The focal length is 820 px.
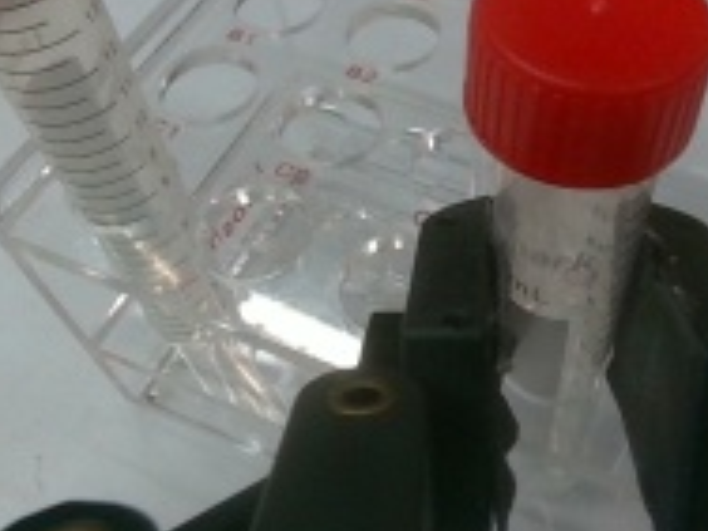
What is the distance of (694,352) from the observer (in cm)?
6.9

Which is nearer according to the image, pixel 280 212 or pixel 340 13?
pixel 280 212

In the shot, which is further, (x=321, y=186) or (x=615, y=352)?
(x=321, y=186)

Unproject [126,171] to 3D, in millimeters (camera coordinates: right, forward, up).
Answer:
(-33, 127, 14)

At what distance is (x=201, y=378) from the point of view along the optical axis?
18.6cm

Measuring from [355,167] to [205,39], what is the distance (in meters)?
0.04

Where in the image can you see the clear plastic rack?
(261,178)

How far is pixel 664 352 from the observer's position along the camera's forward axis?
75 mm

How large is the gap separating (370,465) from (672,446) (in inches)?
1.22

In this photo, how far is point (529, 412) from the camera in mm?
99

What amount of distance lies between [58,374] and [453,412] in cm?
14.8

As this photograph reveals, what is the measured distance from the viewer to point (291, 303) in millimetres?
122

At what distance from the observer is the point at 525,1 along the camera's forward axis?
5.4cm

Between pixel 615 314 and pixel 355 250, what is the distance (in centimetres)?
4.9

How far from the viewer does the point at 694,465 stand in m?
0.07

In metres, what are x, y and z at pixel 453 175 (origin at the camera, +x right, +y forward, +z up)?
(0.016, 0.131, 0.015)

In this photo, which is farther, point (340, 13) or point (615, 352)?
point (340, 13)

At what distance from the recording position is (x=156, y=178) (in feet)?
0.43

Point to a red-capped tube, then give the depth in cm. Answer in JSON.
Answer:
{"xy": [581, 152], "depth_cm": 5.3}
